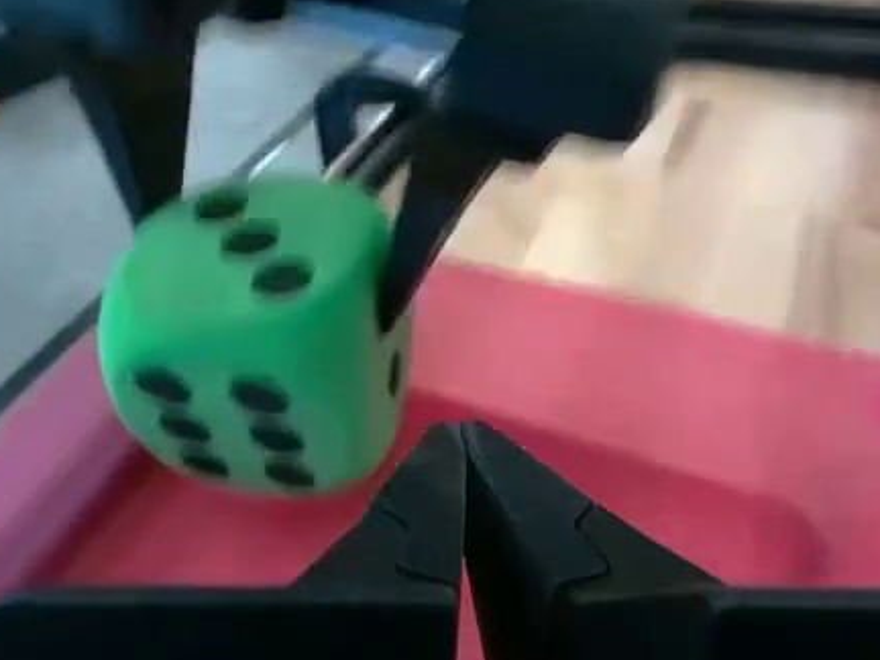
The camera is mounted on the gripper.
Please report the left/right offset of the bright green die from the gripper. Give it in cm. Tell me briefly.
Best guess: 4.7 cm left.
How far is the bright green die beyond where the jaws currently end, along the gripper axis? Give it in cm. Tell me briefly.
Close to 5.7 cm.
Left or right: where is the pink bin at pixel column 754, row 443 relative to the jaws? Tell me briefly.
Looks like right.
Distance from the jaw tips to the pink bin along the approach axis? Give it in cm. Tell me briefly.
Approx. 11.5 cm.
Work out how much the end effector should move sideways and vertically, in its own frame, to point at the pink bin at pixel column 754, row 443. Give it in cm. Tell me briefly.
The gripper should go 11.8 cm right and 6.5 cm down.
